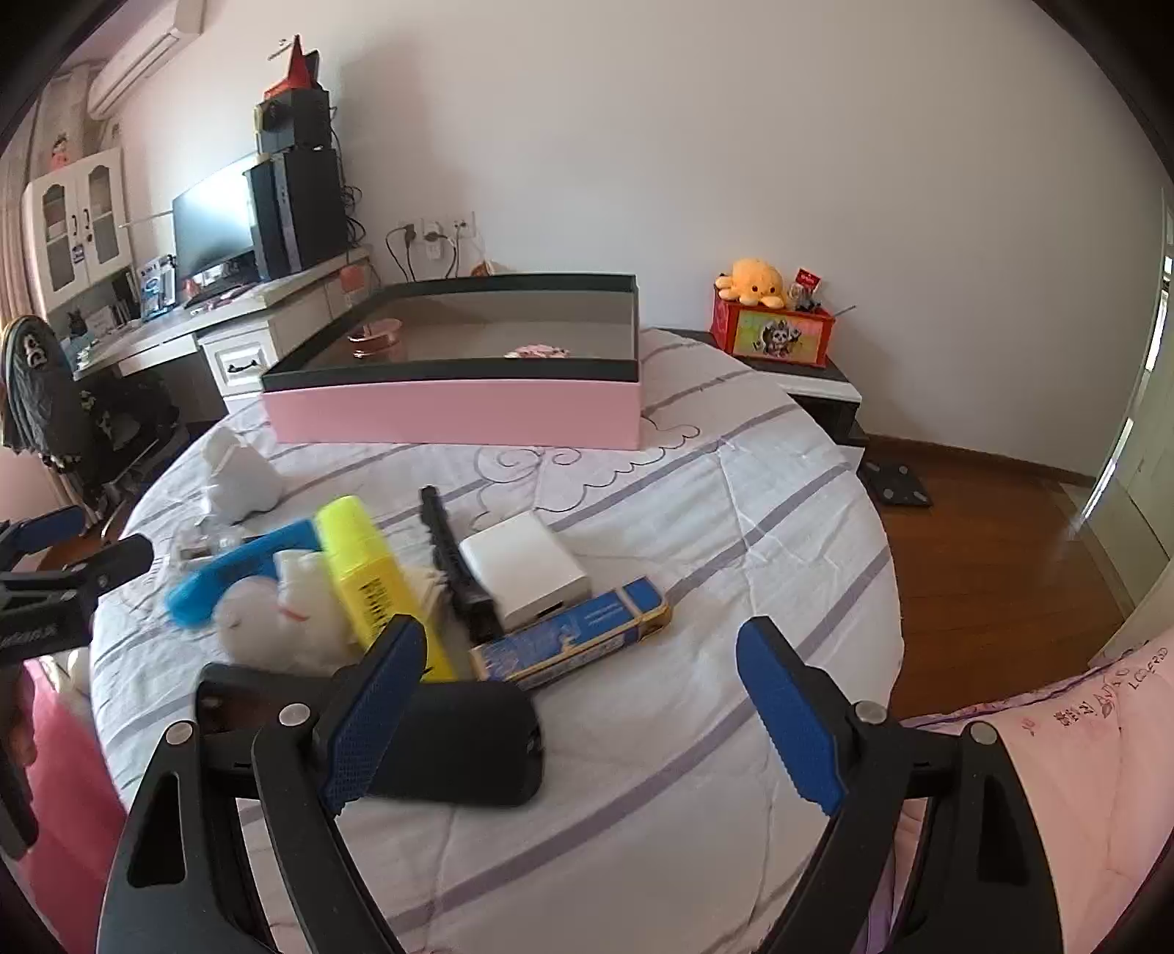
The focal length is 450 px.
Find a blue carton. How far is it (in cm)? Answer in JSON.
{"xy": [573, 643], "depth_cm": 16.4}
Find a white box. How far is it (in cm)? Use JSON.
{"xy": [525, 566], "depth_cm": 18.4}
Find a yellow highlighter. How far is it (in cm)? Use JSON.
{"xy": [371, 580], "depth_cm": 14.8}
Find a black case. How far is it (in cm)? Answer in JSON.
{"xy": [441, 742], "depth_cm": 12.5}
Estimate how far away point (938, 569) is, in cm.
107.0
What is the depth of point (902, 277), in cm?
108.8
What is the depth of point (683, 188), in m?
1.05
